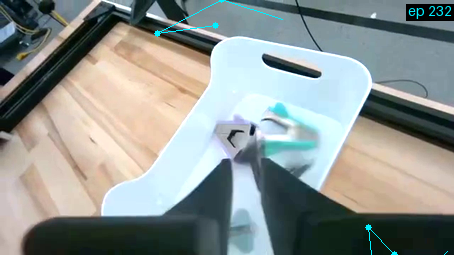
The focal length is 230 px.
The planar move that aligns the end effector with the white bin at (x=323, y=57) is 2.6 inches right and 1.8 inches up.
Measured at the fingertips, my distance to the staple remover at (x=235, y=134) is 5.2 inches.
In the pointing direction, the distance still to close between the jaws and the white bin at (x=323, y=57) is 3.7 inches.
